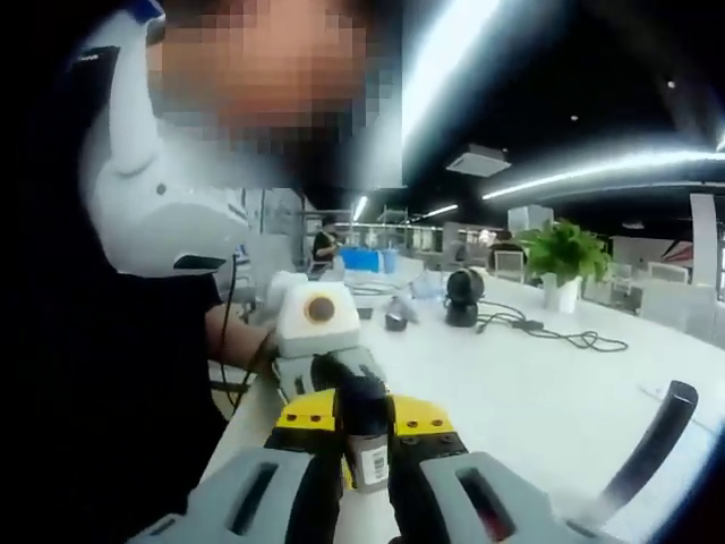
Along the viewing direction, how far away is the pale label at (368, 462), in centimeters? Close to 8.9 centimeters.
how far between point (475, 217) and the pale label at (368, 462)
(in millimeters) Around 5575 millimeters, point to point.
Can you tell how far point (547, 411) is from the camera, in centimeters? It's roughly 20.3 centimeters from the lens.
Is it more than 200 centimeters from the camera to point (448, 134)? Yes.
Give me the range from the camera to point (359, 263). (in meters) That's 1.464 meters.
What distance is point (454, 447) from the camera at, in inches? Depth: 2.4 inches.
